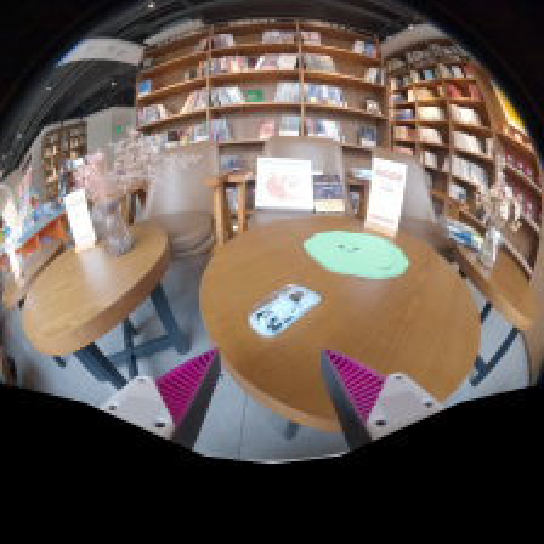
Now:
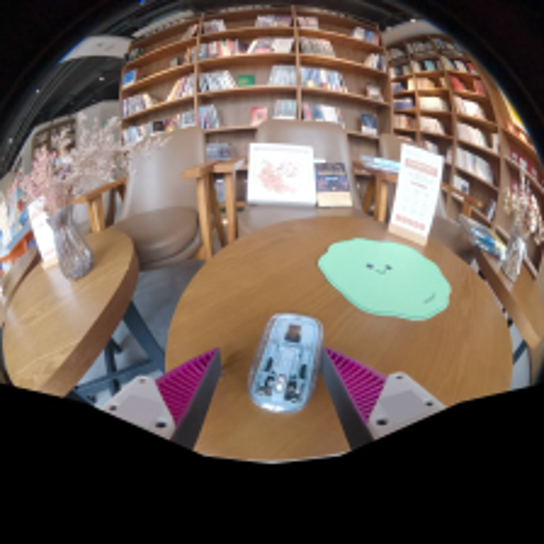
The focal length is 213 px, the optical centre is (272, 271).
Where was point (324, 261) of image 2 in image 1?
[308, 243]
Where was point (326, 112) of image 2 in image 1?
[327, 127]
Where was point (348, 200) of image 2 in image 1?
[341, 206]
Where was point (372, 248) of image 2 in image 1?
[347, 237]
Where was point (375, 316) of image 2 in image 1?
[338, 274]
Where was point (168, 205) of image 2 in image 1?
[186, 209]
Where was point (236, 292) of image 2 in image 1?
[246, 259]
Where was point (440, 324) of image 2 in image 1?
[393, 283]
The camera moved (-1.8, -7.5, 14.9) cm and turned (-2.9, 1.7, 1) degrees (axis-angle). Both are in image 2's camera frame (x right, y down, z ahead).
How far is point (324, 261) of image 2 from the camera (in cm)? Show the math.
Same point in image 1: (308, 243)
Lens distortion: small
Without the rotation = (308, 243) rotated by (2.9, -1.7, -1) degrees = (301, 232)
Disparity in y = 232 − 261 = -29 px
Pixels from centre = 232 − 271 = -39 px
Depth = (focal length × move down − pixels from centre × move ahead) / disparity = (213 × (-7.5) − (-39) × 14.9) / (-29) = (-1597.5 − (-581.1)) / (-29) = -1016.4 / (-29) = 35.0 cm
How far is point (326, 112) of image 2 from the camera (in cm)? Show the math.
Same point in image 1: (327, 127)
Lens distortion: too large to triangulate
Estimated depth ≈ 141.6 cm
